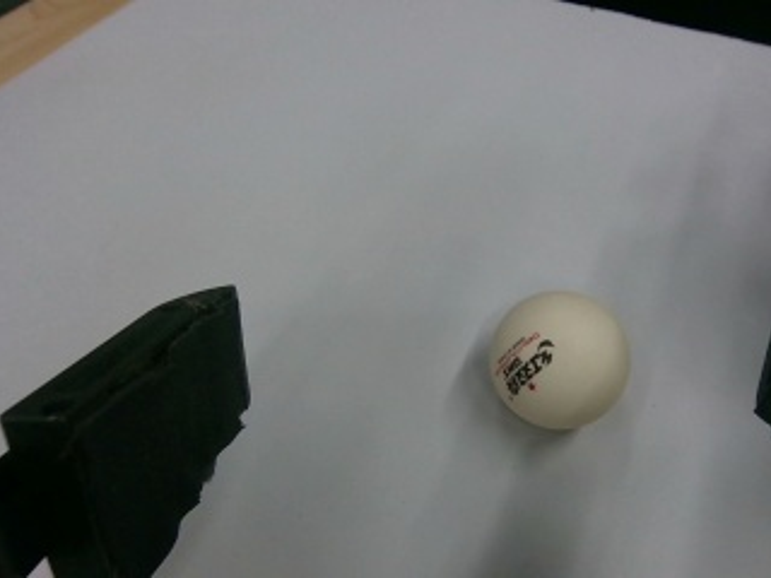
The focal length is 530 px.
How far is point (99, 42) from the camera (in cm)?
28.3
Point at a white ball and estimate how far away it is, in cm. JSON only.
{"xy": [560, 350], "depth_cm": 13.5}
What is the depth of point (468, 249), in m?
0.203
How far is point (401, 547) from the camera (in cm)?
14.4
